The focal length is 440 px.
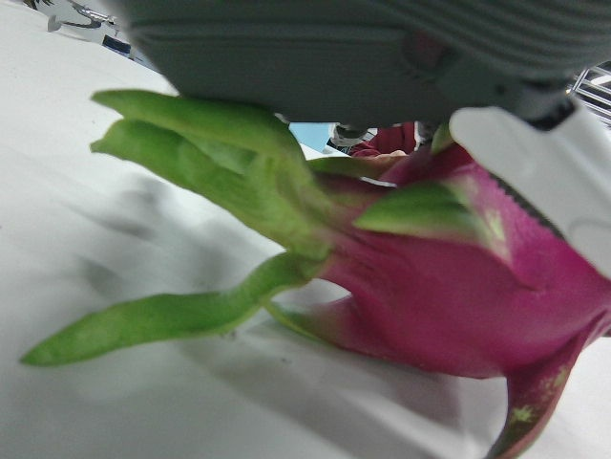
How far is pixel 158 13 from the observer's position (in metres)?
0.081

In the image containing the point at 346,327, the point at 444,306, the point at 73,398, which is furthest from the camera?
the point at 346,327

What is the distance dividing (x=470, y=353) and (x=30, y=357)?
5.39 inches

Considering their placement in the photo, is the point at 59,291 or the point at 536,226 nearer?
the point at 536,226

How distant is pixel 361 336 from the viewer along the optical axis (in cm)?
17.1

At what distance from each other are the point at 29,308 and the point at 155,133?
2.91 inches

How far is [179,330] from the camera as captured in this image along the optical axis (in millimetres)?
138

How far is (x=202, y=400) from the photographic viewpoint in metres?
0.138

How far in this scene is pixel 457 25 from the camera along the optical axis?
0.068m

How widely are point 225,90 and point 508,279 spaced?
0.097 m

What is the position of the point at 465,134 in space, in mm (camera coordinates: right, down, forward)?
(32, -19, 88)

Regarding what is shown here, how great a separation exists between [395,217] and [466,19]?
69 millimetres

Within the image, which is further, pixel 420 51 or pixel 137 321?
pixel 137 321

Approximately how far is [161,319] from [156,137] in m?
0.056

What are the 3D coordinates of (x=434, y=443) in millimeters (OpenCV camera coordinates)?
(47, 79, 162)

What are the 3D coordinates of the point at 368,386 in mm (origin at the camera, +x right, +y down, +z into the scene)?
(25, 64, 176)

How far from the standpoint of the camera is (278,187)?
12.6 centimetres

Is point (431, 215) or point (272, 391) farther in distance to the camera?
point (272, 391)

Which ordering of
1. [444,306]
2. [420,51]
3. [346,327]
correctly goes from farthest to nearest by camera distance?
[346,327] > [444,306] > [420,51]

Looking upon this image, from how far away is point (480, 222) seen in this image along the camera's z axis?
127 mm

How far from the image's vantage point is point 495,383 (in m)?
0.207

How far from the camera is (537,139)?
0.080 m
